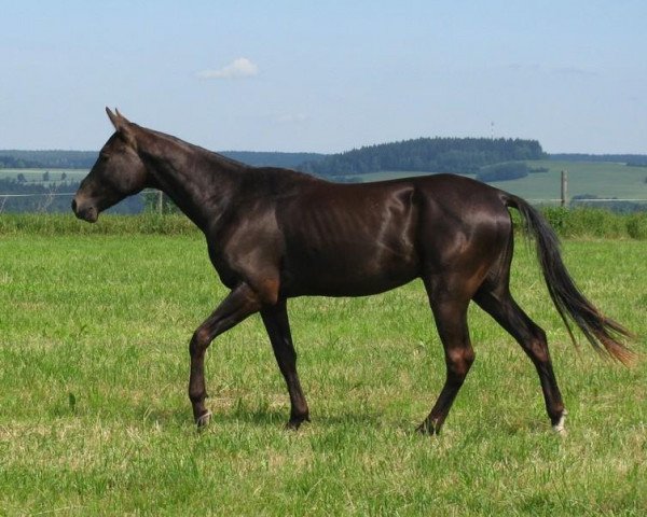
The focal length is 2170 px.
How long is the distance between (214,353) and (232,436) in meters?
6.18

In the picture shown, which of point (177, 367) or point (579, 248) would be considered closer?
point (177, 367)

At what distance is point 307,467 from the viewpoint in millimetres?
11870

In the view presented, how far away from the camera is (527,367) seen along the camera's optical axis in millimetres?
18189

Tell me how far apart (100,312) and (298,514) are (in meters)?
13.9

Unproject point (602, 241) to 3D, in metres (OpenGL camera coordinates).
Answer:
(6.54, 0.39, -50.94)

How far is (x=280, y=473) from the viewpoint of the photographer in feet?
38.4

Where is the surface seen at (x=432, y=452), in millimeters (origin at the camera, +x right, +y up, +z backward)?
(621, -1104, -12323)

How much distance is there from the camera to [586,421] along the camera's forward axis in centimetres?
1457

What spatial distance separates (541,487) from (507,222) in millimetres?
3137

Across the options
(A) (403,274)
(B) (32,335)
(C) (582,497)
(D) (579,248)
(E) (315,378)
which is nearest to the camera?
(C) (582,497)

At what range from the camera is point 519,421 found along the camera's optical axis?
47.6 feet

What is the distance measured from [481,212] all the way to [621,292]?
16.0 meters

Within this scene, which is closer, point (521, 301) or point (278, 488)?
point (278, 488)

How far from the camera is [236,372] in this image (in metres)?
17.7

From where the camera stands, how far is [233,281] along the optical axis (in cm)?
1403

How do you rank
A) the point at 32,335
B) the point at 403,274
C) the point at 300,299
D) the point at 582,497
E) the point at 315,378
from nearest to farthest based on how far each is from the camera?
the point at 582,497, the point at 403,274, the point at 315,378, the point at 32,335, the point at 300,299

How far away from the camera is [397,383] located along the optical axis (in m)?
17.2

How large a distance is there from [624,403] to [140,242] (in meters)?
31.1

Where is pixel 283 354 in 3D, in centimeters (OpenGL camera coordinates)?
(-27, -65, -1465)

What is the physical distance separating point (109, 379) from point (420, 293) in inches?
501

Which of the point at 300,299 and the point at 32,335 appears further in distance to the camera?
the point at 300,299

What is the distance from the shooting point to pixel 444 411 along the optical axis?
1386 centimetres
